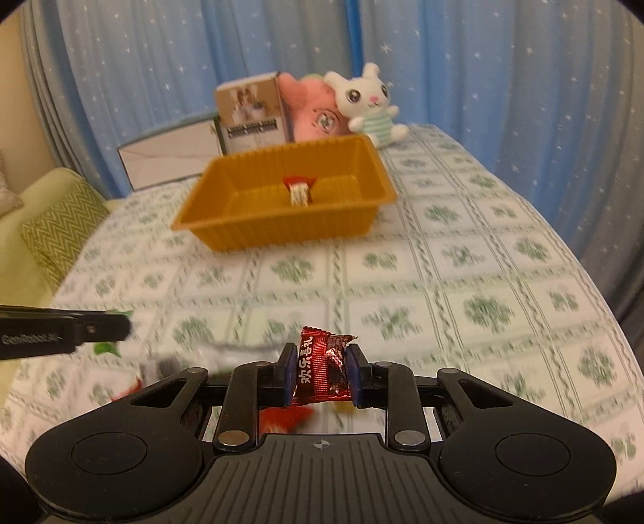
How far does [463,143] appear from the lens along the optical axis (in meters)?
0.764

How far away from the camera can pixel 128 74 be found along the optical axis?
777 millimetres

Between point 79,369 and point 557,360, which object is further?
point 79,369

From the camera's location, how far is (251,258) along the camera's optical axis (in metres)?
0.374

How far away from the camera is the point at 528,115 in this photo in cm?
60.4

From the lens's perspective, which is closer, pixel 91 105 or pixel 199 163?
pixel 199 163

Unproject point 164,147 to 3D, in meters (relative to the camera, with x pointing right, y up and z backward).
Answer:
(-0.355, 0.297, -0.569)

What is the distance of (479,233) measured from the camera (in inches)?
13.84

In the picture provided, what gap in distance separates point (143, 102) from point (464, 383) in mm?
1273

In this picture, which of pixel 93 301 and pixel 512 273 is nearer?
pixel 512 273

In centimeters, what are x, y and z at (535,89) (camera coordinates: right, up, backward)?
(58.5, 51.8, -54.3)

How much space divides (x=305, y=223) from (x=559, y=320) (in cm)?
30.5

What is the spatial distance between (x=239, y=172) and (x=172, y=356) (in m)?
0.341

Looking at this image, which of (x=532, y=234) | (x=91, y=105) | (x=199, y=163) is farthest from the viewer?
(x=91, y=105)

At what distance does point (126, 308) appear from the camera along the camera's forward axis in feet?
1.105

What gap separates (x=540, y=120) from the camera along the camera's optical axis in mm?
587

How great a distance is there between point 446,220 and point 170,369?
37.4 centimetres

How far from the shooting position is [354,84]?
508 mm

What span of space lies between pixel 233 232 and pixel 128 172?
0.487m

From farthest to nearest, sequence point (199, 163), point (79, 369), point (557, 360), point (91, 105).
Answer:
1. point (91, 105)
2. point (199, 163)
3. point (79, 369)
4. point (557, 360)

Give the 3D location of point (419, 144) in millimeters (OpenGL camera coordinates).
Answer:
(214, 294, -590)

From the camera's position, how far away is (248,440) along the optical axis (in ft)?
0.184

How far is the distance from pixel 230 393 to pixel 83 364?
0.343 metres
